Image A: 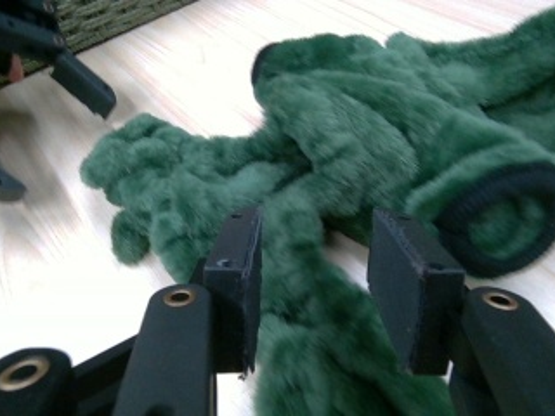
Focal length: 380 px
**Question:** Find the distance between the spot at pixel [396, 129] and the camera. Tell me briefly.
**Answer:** Close to 155 mm.

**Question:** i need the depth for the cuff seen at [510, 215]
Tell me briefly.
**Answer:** Its depth is about 143 mm.

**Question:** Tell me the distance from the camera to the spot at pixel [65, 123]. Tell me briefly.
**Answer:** About 261 mm from the camera.

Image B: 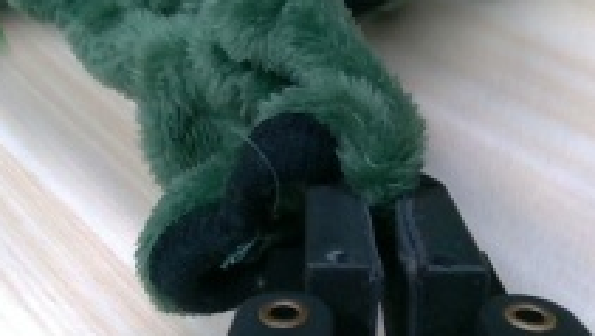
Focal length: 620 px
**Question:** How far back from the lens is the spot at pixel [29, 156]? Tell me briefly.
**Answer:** 176 mm or so.

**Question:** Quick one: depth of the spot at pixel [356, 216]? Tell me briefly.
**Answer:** Maybe 87 mm.

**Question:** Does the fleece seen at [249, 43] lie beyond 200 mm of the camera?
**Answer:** no

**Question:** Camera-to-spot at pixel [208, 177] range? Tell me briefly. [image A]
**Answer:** Roughly 166 mm.

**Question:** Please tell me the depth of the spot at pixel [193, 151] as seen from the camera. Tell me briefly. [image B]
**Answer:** Roughly 122 mm from the viewpoint.

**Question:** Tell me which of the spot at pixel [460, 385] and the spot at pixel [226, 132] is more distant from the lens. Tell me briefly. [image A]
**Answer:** The spot at pixel [226, 132] is more distant.

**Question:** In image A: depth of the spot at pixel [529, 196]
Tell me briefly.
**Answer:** About 137 mm.

